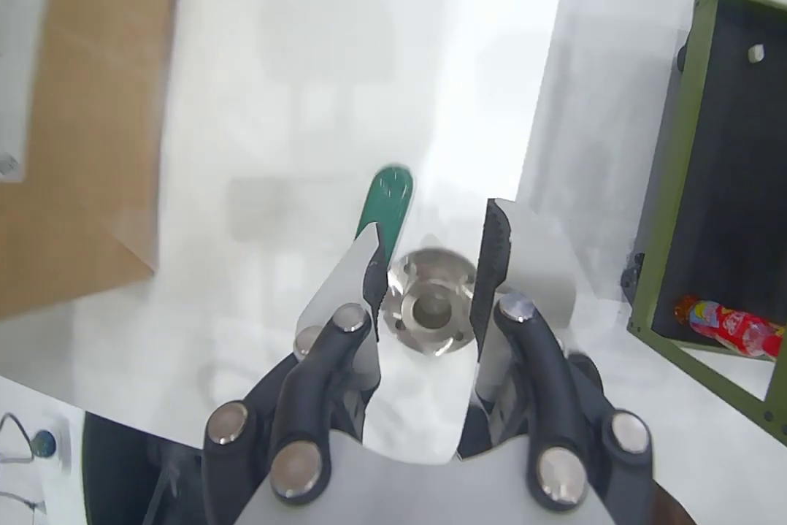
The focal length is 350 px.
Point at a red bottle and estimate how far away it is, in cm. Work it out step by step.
Location: (727, 323)
Endpoints: (722, 345), (733, 309)
Apparent size = sqrt((733 - 722)^2 + (345 - 309)^2) = 38 px
Actual size: about 6.0 cm
Depth = focal length * actual size / apparent size = 350 * 6.0 / 38 = 55.3 cm
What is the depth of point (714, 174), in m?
0.619
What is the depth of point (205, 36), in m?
0.181
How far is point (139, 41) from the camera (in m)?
0.158
